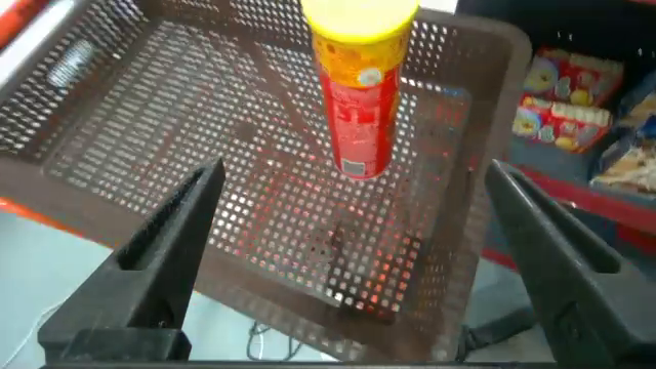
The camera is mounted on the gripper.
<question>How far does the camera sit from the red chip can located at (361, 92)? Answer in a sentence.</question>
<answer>From where the picture was taken, the red chip can located at (361, 92) is about 22.6 centimetres away.</answer>
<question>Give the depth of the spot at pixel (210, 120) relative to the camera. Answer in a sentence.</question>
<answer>In camera coordinates, the spot at pixel (210, 120) has a depth of 42.0 centimetres.</answer>
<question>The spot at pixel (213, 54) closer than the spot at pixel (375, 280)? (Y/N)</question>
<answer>N</answer>
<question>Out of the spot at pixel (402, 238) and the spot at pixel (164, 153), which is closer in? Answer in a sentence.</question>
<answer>For the spot at pixel (402, 238) versus the spot at pixel (164, 153), closer to the camera is the spot at pixel (402, 238).</answer>
